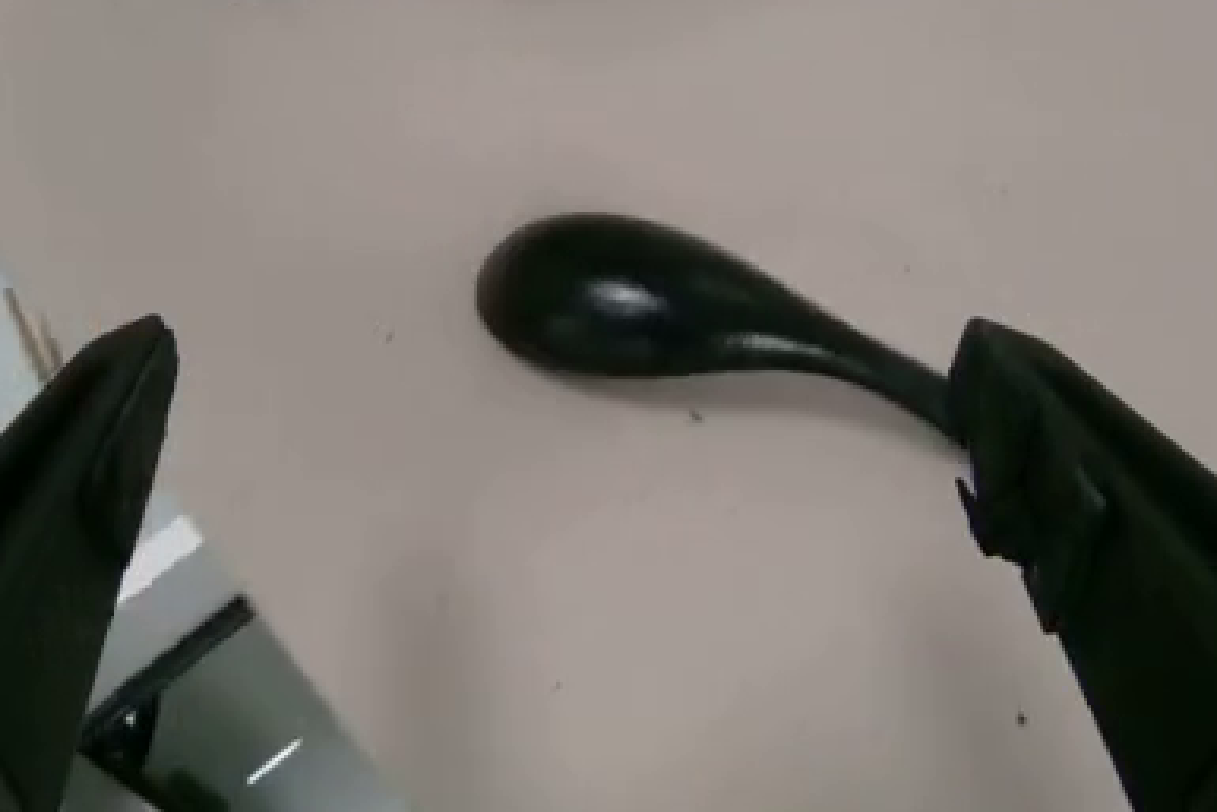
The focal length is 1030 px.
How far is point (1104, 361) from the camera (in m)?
0.252
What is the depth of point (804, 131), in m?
0.271
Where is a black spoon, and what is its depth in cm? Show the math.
Pixel: (712, 330)
Opposite edges: (478, 275), (874, 340)
Size in the image = √((874 − 478)² + (340 − 275)²) = 401 px
Physical size ≈ 8.8 cm
Distance = focal length × physical size / size in the image = 1030 × 8.8 / 401 = 22.6 cm
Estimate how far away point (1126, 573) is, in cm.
9.0
